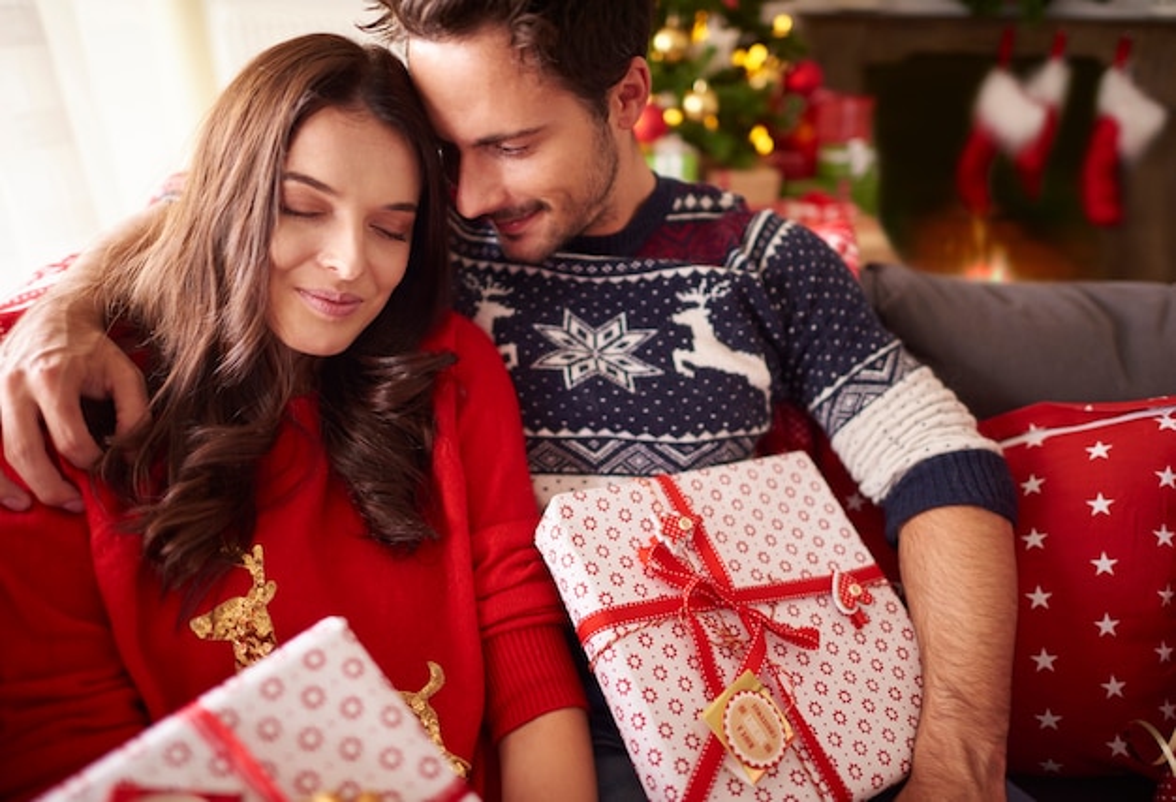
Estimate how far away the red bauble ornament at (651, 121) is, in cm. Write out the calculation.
Edges: (649, 102), (649, 144)
Physical size ≈ 11.8 cm
Size in the image = 144 - 102 = 42 px
Focal length ≈ 860 px
Distance = focal length · physical size / size in the image = 860 · 11.8 / 42 = 241.6 cm
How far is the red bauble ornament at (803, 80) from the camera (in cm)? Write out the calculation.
Edges: (784, 78), (823, 78)
Physical size ≈ 12.7 cm
Size in the image = 823 - 784 = 39 px
Distance = focal length · physical size / size in the image = 860 · 12.7 / 39 = 280.1 cm
